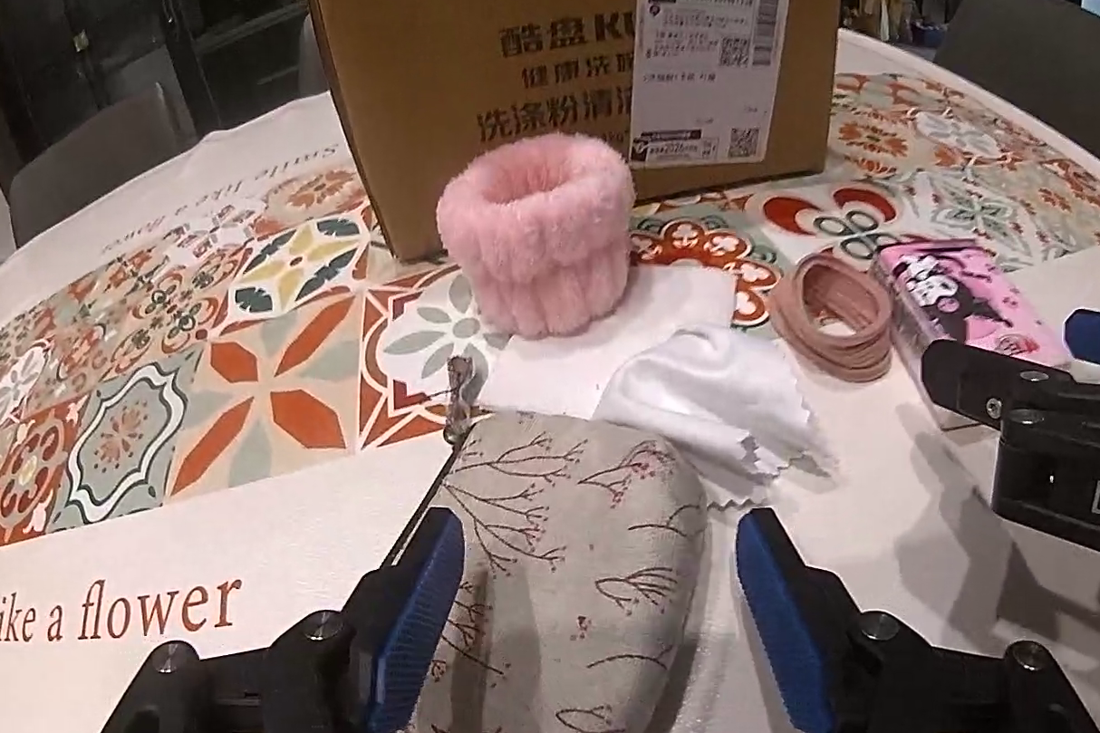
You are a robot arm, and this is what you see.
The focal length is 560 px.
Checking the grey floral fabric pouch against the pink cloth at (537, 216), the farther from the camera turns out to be the pink cloth.
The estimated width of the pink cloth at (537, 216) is 59mm.
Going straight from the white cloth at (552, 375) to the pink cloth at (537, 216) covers 52mm.
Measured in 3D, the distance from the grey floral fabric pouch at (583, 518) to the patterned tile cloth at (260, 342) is 185mm.
